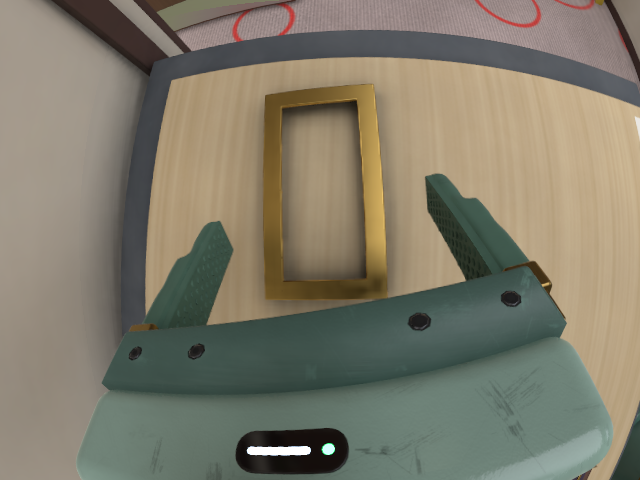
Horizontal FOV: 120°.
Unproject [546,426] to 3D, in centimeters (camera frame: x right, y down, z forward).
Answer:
(3.5, 2.9, 3.2)

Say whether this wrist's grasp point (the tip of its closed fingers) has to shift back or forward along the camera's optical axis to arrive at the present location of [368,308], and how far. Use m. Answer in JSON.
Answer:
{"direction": "back", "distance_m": 0.088}

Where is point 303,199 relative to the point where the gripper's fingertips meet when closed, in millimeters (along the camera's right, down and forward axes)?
(-13, -16, 61)

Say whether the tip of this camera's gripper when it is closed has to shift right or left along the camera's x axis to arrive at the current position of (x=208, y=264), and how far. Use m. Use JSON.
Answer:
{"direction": "left", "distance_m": 0.052}

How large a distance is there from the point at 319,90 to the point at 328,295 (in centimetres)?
14.3

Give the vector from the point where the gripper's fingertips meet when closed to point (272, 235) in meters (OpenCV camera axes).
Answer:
(-0.033, 0.010, 0.049)

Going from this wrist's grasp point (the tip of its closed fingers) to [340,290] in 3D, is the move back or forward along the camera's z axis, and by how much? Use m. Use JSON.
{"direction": "forward", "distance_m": 0.040}

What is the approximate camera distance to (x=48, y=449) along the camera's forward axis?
13.9cm

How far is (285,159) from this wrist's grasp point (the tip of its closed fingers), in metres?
0.08

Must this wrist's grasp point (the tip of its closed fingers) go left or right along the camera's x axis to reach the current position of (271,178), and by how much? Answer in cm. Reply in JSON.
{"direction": "left", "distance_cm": 3.4}

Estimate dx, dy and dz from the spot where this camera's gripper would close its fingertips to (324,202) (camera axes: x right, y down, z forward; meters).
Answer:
(0.002, -0.013, 0.059)

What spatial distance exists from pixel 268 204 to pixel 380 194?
7.4 cm

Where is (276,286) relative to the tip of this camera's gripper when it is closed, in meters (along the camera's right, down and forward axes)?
(-0.030, 0.043, 0.047)

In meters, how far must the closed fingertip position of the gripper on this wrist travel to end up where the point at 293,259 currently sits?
0.07

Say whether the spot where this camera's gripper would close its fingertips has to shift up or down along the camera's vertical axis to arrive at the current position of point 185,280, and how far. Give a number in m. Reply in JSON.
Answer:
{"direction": "down", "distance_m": 0.029}

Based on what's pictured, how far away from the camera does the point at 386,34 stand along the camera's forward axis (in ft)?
0.72

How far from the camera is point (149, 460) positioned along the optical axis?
4.1 cm

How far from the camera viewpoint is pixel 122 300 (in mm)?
245

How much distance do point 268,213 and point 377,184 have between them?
0.244 ft

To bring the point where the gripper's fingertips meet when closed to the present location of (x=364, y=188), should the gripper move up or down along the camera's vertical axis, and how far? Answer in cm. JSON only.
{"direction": "up", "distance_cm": 2.0}
